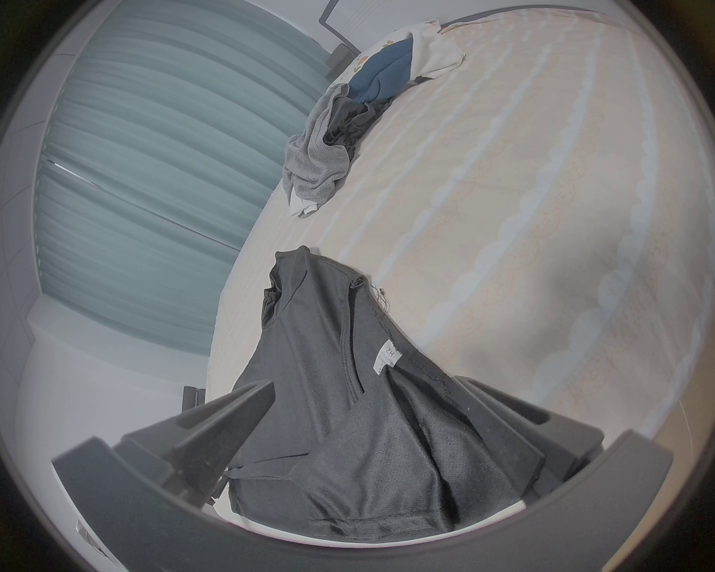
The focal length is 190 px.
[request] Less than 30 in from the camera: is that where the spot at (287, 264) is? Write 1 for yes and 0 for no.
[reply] 1
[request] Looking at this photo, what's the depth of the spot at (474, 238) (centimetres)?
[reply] about 13.1 cm
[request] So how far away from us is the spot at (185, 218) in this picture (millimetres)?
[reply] about 1141 mm
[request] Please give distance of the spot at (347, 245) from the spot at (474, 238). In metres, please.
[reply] about 0.156 m
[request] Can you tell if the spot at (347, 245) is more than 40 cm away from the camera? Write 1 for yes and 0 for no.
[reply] 0
